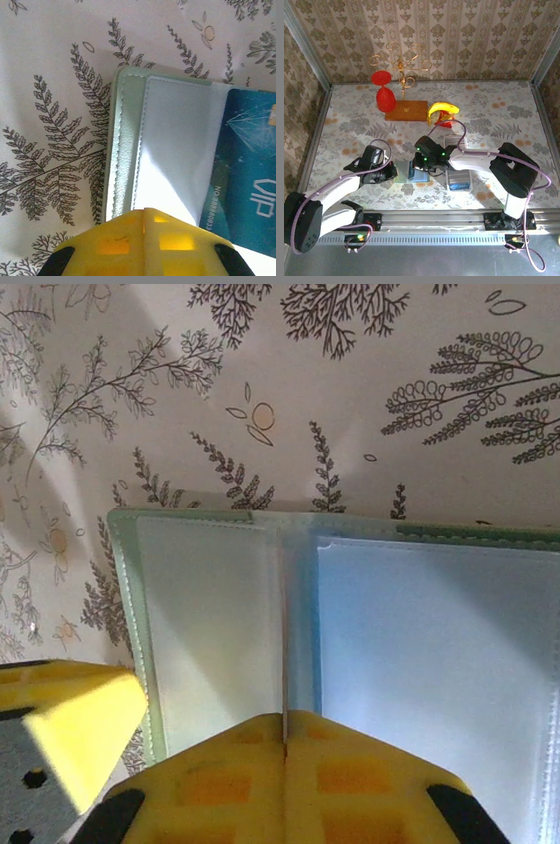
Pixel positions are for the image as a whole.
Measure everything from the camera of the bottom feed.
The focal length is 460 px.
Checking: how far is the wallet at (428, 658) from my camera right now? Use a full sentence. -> From the viewpoint of this photo, the wallet at (428, 658) is 10.6 centimeters away.
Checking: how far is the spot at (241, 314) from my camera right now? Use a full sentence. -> From the viewpoint of this photo, the spot at (241, 314) is 12.1 centimeters away.
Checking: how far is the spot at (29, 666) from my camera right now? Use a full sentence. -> From the viewpoint of this photo, the spot at (29, 666) is 16.1 centimeters away.
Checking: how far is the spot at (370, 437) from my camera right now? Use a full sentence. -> From the viewpoint of this photo, the spot at (370, 437) is 10.8 centimeters away.
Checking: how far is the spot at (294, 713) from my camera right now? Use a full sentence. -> From the viewpoint of this photo, the spot at (294, 713) is 8.7 centimeters away.
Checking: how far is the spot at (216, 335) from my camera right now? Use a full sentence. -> From the viewpoint of this photo, the spot at (216, 335) is 12.8 centimeters away.
